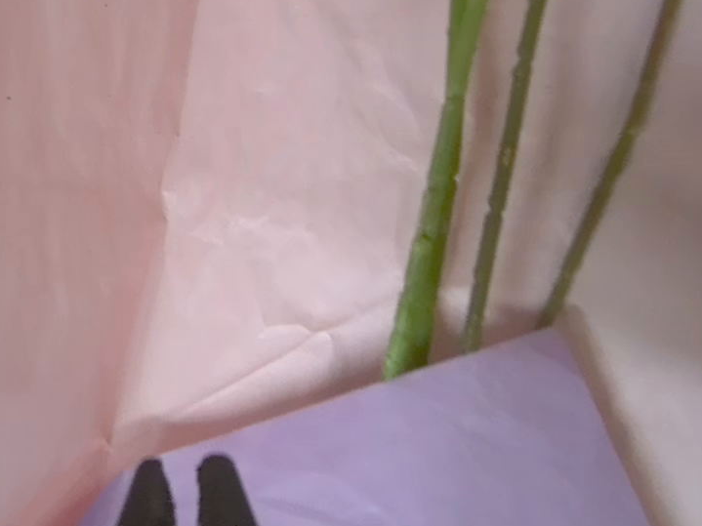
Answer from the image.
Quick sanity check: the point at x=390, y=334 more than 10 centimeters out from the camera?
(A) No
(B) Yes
(B) Yes
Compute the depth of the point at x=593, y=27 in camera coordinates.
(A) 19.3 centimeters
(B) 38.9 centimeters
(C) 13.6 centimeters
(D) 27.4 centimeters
(A) 19.3 centimeters
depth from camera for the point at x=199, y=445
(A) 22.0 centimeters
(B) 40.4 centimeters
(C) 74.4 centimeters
(A) 22.0 centimeters
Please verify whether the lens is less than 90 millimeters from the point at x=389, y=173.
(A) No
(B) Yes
(A) No
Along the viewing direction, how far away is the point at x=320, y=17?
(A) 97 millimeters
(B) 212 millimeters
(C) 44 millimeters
(B) 212 millimeters
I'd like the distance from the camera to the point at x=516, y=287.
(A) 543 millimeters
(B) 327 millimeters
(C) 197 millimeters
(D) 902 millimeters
(C) 197 millimeters
